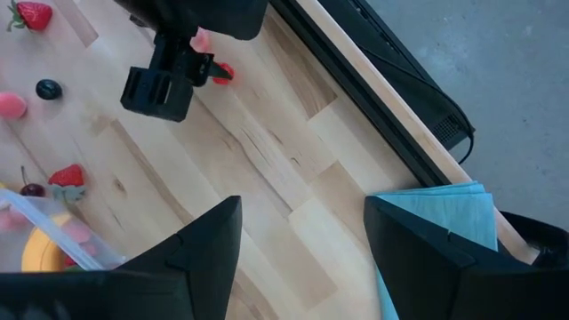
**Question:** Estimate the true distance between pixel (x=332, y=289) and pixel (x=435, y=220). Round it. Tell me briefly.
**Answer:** Pixel (x=332, y=289) and pixel (x=435, y=220) are 13 cm apart.

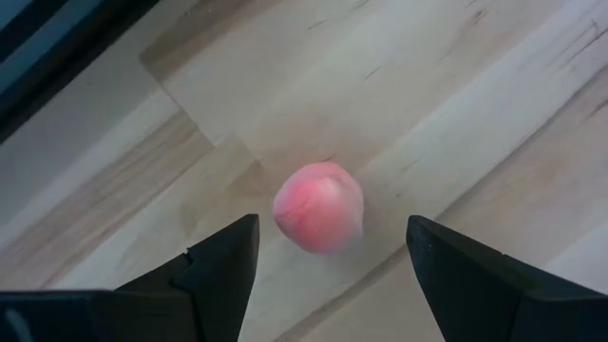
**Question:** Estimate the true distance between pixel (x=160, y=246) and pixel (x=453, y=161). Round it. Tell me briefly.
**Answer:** Pixel (x=160, y=246) and pixel (x=453, y=161) are 12 cm apart.

